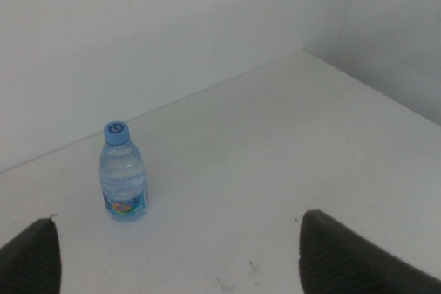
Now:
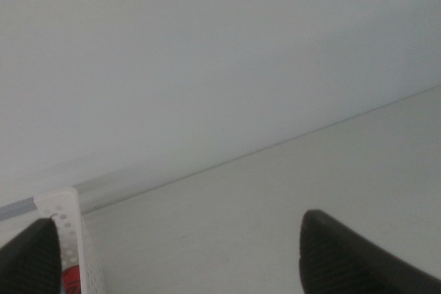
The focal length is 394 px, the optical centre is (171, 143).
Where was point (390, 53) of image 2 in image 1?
[199, 43]
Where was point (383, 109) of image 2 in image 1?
[199, 91]
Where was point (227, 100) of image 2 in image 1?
[54, 85]
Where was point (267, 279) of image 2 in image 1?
[95, 248]
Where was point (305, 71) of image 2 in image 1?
[127, 58]
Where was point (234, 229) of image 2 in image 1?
[67, 207]
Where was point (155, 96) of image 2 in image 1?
out of view
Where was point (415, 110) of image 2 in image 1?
[222, 91]
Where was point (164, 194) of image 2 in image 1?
out of view
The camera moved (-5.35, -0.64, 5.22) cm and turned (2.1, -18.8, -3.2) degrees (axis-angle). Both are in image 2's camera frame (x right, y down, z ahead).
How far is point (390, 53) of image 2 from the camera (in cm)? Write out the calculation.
Match in image 1: (199, 43)
Lens distortion: small
Corrected for the turn = (199, 43) rotated by (-2.1, 18.8, 3.2) degrees = (342, 56)
Parallax in x = 342 - 390 = -48 px
Pixels from centre = 342 - 171 = 171 px
Depth = (focal length × move right - pixels from centre × move ahead) / parallax = (394 × (-5.35) - 171 × 5.22) / (-48) = (-2107.9 - 892.62) / (-48) = -3000.52 / (-48) = 62.5 cm
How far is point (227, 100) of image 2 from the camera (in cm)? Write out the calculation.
Match in image 1: (54, 85)
Lens distortion: small
Corrected for the turn = (54, 85) rotated by (-2.1, 18.8, 3.2) degrees = (190, 99)
Parallax in x = 190 - 227 = -37 px
Pixels from centre = 190 - 171 = 19 px
Depth = (focal length × move right - pixels from centre × move ahead) / parallax = (394 × (-5.35) - 19 × 5.22) / (-37) = (-2107.9 - 99.18) / (-37) = -2207.08 / (-37) = 59.7 cm
